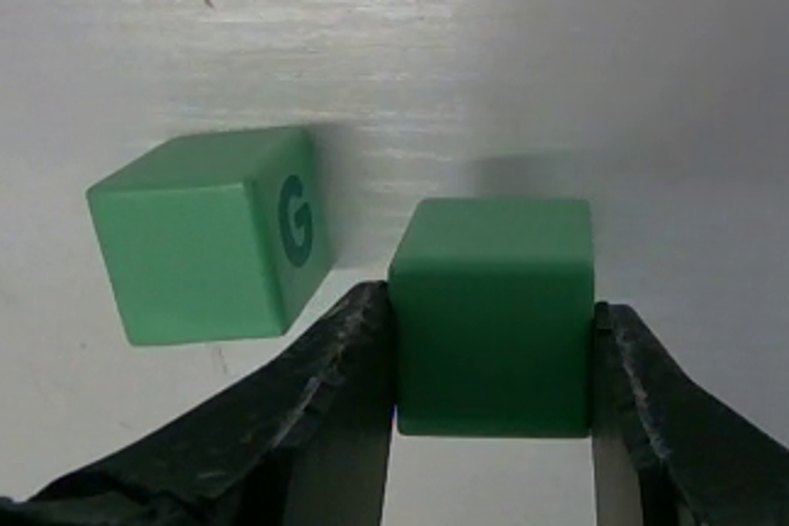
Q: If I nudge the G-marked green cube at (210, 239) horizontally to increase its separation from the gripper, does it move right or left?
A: left
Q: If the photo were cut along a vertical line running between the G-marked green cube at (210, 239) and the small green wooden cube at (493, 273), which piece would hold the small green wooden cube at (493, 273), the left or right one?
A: right
